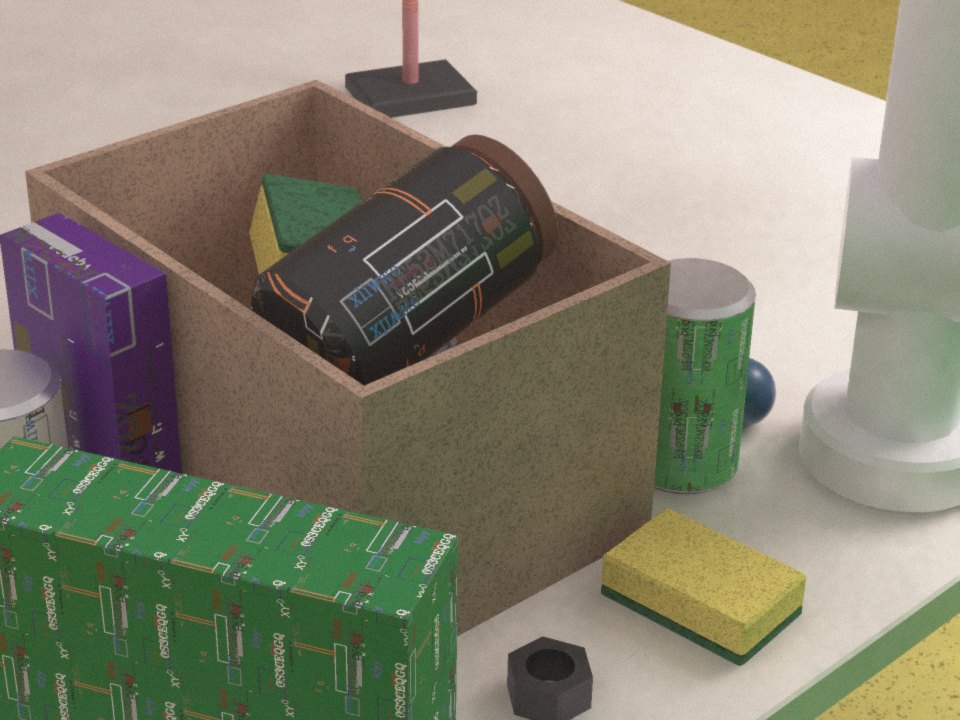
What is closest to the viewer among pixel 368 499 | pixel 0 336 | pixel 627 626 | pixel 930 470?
pixel 368 499

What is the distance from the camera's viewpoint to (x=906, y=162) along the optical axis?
3.310ft

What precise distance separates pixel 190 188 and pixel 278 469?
0.815 ft

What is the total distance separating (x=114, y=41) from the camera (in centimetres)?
166.5

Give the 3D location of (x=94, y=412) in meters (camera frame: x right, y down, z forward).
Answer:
(-0.199, 0.027, 1.001)

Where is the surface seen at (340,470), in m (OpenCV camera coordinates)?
(-0.066, 0.052, 0.912)

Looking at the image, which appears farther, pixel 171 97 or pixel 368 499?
pixel 171 97

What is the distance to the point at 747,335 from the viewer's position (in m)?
1.066

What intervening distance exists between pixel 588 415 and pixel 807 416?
18.4cm

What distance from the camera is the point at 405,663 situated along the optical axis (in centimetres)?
77.3

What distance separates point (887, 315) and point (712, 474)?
0.438ft

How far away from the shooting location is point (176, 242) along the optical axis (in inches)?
45.24

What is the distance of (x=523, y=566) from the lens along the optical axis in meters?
1.011

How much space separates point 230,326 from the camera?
947 mm

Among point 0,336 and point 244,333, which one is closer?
point 244,333

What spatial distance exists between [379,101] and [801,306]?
16.27 inches

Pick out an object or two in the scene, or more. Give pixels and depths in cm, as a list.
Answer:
- sponge (703,585): 99.3 cm
- can (703,376): 106.2 cm

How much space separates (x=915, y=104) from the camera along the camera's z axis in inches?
38.94
